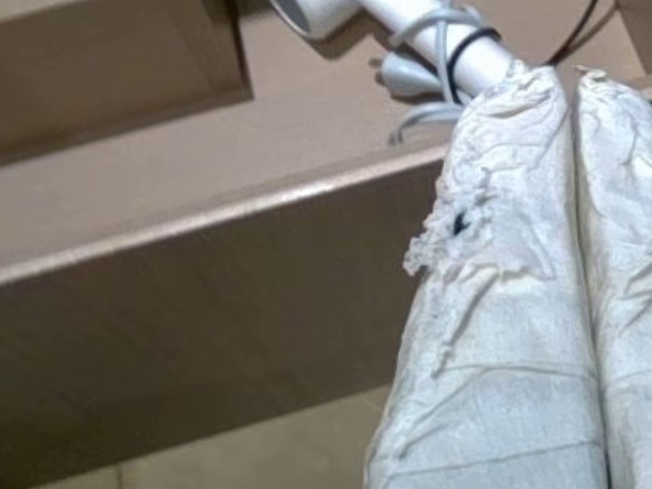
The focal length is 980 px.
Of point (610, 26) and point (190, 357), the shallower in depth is point (190, 357).
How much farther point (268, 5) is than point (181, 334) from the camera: 21 centimetres.
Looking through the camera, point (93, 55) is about 60 centimetres away.
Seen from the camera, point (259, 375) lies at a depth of 55 centimetres.
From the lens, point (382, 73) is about 62 centimetres away.
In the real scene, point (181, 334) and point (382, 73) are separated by 23 centimetres, point to point.
